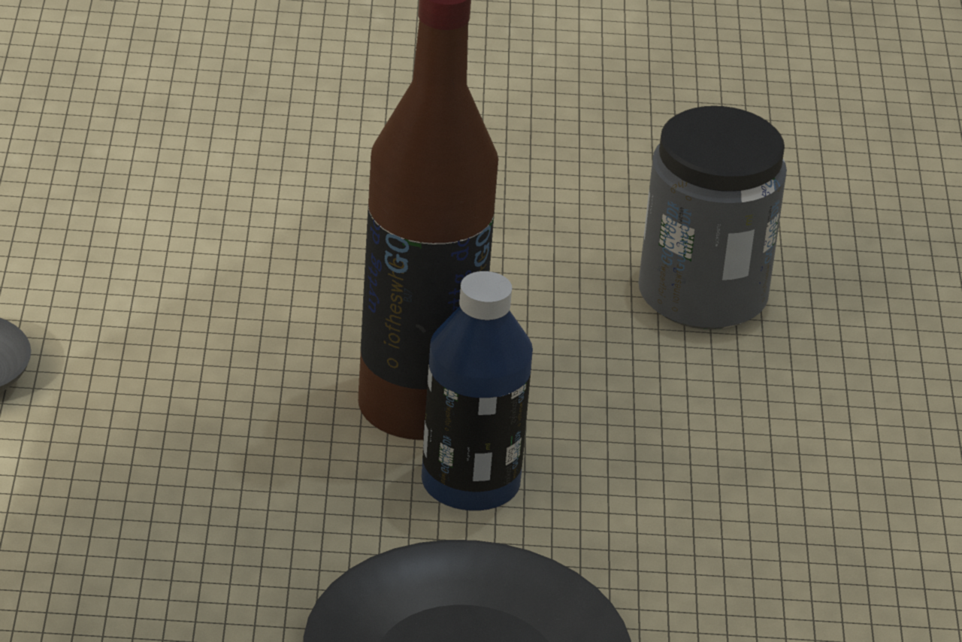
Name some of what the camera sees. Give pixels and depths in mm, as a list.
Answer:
- jar [712,217]: 2095 mm

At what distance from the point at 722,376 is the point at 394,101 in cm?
36.9

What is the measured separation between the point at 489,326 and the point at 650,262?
243mm

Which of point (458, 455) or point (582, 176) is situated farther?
point (582, 176)

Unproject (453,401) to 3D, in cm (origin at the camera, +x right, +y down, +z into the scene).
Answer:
(-1.6, 4.8, 194.9)

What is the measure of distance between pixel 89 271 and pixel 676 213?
386mm

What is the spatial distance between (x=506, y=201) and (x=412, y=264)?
0.301 metres

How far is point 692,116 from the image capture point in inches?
83.77

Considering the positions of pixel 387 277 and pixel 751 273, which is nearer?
pixel 387 277

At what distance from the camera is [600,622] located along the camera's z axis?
189.9cm

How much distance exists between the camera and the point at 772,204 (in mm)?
2108

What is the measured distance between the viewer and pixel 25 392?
205.9 cm

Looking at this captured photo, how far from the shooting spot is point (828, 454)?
206.0cm

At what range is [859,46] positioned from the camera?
244.5 cm

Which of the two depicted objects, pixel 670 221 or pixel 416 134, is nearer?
pixel 416 134

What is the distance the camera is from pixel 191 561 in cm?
194.2

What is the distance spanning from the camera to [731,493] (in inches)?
79.67

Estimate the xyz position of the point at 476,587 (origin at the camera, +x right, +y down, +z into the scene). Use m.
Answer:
(-0.003, 0.155, 1.927)
